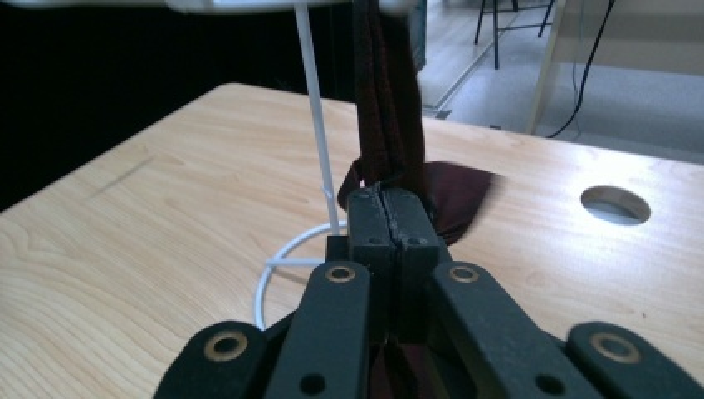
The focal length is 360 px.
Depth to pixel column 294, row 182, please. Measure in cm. Somewhere near 37 centimetres.
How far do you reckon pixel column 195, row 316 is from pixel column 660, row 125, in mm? It's about 1938 millimetres.
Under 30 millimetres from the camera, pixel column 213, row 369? No.
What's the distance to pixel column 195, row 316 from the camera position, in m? 0.26 metres or so.
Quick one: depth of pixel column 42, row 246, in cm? It's 34 centimetres away.
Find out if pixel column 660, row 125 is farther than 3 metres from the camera No.
